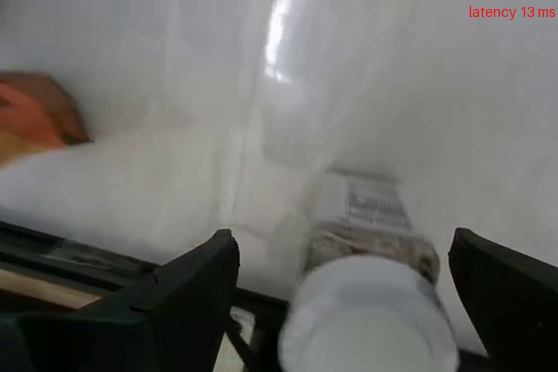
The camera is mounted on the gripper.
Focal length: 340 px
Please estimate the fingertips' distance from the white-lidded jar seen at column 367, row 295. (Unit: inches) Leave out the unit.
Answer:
1.4
